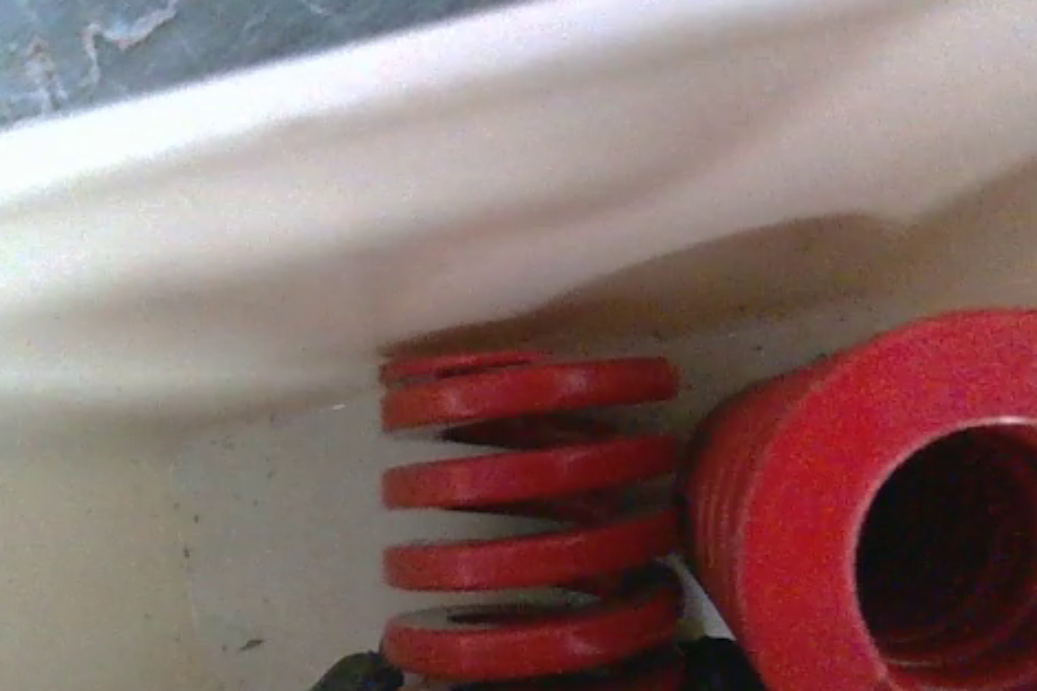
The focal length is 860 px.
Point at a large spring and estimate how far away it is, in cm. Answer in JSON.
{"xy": [529, 623], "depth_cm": 7.4}
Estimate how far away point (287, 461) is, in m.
0.103
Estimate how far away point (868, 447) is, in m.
0.048
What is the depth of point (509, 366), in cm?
7.6
